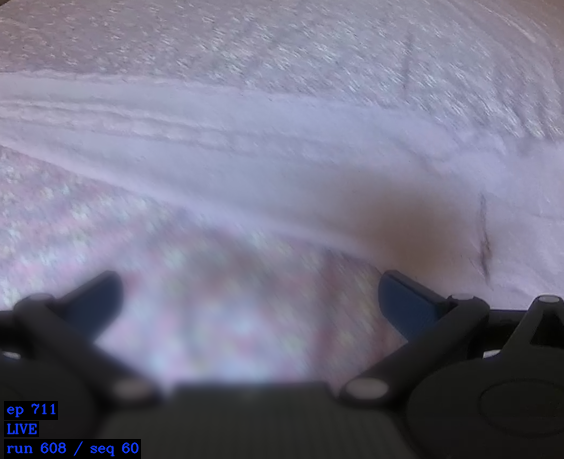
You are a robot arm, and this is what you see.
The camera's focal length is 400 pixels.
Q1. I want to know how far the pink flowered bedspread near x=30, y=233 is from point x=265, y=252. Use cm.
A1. 15.0

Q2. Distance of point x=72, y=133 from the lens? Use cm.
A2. 26.9

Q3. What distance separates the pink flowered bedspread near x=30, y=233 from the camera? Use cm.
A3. 21.8

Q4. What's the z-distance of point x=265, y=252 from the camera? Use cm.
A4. 24.0

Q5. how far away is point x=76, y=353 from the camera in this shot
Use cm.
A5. 7.0

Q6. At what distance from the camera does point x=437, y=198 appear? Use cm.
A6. 28.6

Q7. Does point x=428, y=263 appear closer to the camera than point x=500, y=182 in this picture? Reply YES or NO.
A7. YES

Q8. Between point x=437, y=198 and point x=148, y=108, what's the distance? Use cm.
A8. 23.5

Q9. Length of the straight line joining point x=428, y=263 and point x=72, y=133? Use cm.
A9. 27.1

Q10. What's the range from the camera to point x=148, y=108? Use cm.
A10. 29.7

